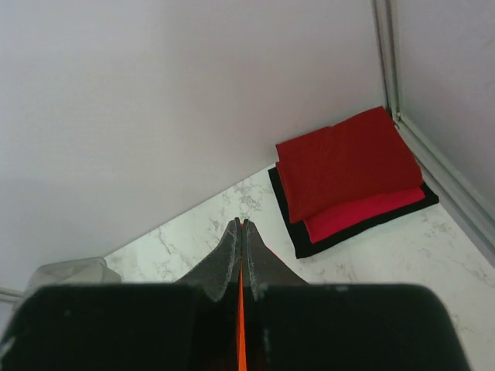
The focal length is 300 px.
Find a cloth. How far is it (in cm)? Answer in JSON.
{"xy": [358, 158], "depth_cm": 59.2}
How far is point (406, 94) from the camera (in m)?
0.636
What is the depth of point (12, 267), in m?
0.821
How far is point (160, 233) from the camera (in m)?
0.835
